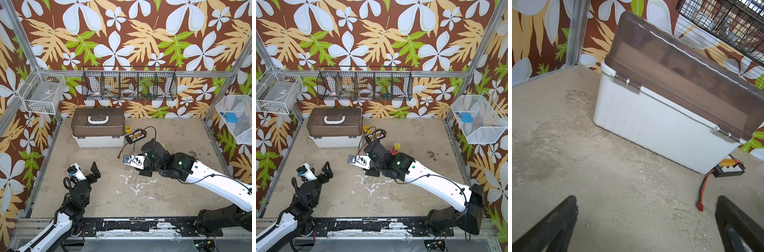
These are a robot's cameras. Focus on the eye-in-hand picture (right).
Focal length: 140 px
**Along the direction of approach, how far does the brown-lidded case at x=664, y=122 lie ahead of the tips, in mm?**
Still 199mm.

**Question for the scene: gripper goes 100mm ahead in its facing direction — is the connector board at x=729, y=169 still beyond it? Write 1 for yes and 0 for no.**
1

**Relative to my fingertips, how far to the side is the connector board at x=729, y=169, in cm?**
Roughly 25.2cm to the right.

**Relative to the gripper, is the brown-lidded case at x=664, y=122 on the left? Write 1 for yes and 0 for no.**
0

